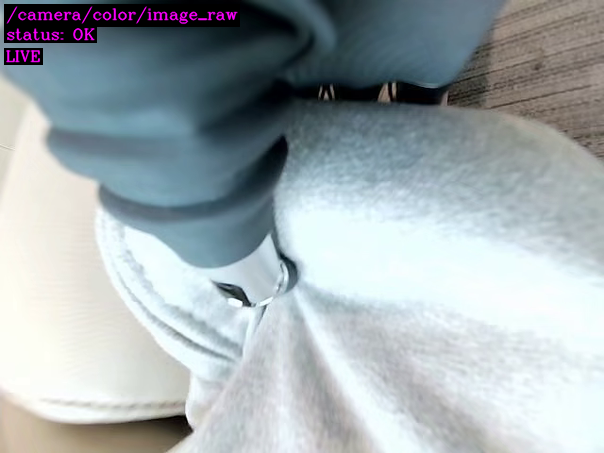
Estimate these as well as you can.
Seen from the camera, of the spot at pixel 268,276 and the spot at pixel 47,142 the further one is the spot at pixel 268,276.
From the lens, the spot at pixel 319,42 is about 5.7 cm away.
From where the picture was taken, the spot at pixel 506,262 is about 7.3 cm away.
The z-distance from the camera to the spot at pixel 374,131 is 7.0 cm.
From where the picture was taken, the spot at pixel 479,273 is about 7.2 cm away.
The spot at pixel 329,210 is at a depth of 7.3 cm.
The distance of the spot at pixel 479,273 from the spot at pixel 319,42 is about 6.3 cm.
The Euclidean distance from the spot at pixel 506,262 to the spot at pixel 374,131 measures 4.5 cm.
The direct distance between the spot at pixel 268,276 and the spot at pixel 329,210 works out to 2.7 cm.
